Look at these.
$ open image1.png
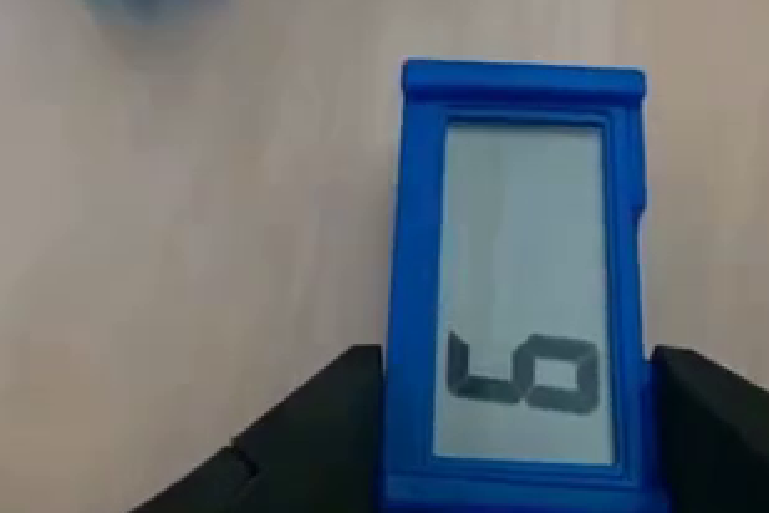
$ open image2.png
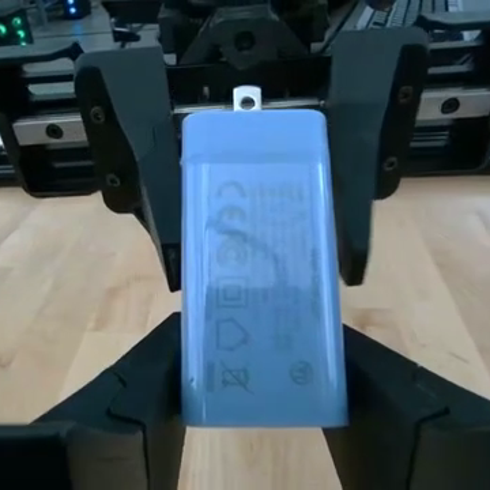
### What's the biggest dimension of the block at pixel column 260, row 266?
5.3 centimeters

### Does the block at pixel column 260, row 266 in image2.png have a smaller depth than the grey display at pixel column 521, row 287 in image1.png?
Yes

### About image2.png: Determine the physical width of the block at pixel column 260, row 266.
2.6 centimeters

